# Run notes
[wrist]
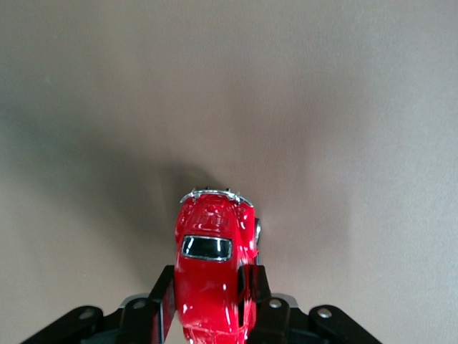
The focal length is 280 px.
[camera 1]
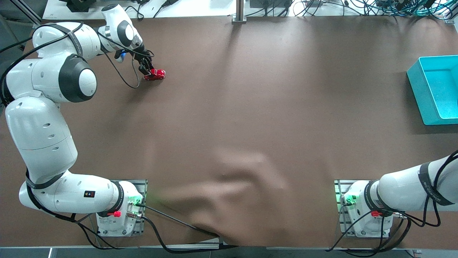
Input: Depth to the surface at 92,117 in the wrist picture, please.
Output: 16.2 centimetres.
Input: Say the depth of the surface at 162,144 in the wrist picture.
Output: 15.6 centimetres.
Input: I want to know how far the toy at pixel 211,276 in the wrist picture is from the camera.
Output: 13.1 centimetres.
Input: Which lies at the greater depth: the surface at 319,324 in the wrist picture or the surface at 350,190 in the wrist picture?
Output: The surface at 350,190 in the wrist picture.
